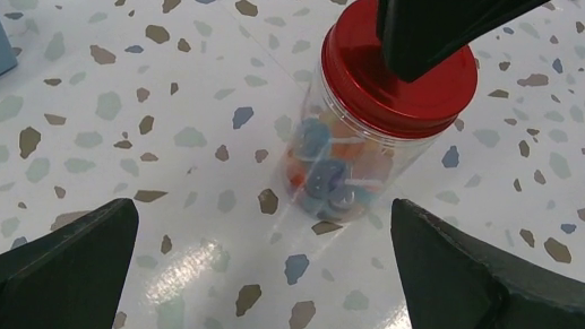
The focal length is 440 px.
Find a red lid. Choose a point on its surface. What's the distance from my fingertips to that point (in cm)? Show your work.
Where the fingertips would meet: at (262, 209), depth ≈ 14.8 cm
Red lid: at (416, 110), depth ≈ 16.2 cm
Ahead = object depth - fingertip depth = 16.2 - 14.8 = 1.4 cm
Right of the fingertips ≈ 5.6 cm
Down from the fingertips ≈ -3.4 cm
Total distance = √(ahead² + right² + down²) = √(1.4² + 5.6² + (-3.4)²) = 6.7 cm
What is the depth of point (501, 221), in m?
0.287
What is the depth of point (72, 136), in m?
0.265
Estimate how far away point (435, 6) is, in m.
0.133
